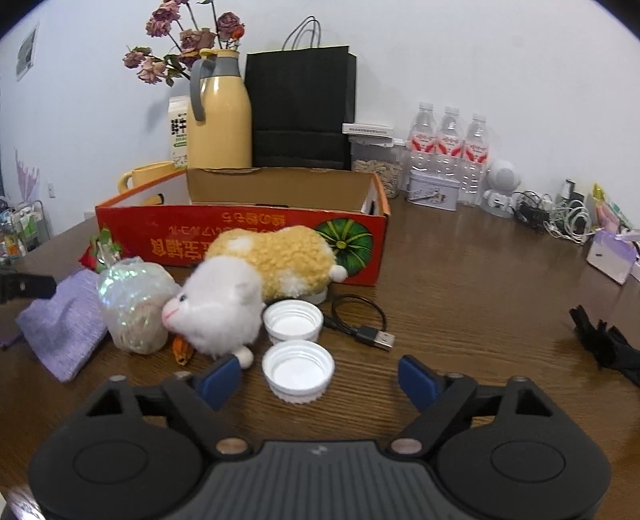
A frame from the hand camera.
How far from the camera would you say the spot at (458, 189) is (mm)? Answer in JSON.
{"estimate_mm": 537}
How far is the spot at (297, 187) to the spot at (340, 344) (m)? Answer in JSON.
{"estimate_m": 0.323}
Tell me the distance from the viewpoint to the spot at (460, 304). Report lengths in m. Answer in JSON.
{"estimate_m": 0.262}
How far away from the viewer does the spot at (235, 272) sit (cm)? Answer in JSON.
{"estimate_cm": 18.0}
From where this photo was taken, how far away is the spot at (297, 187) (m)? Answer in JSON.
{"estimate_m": 0.457}
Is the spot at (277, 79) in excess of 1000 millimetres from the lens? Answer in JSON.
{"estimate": false}
